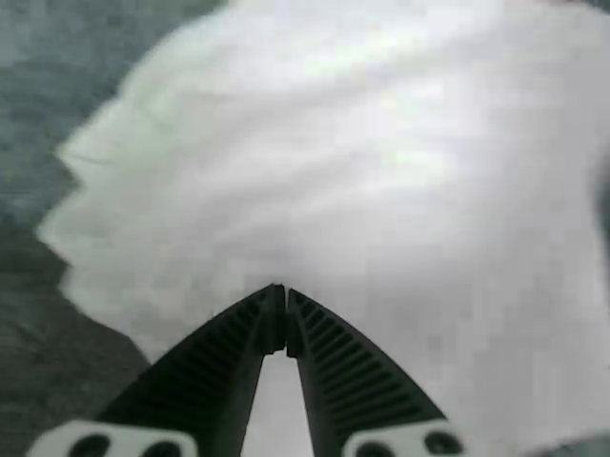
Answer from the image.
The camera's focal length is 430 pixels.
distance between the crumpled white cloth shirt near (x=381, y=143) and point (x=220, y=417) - 0.084 m
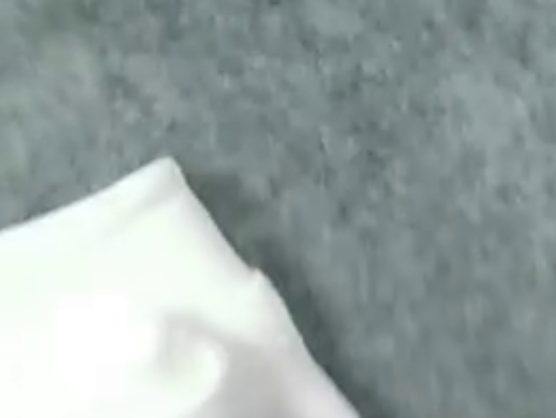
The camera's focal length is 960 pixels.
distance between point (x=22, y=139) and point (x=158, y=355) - 0.040 m
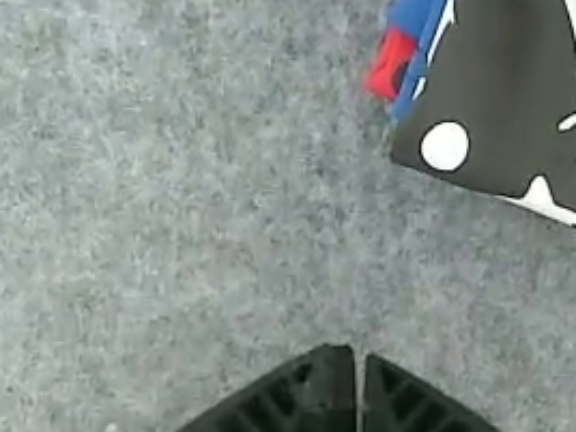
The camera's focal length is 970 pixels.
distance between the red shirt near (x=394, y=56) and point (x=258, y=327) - 0.081 m
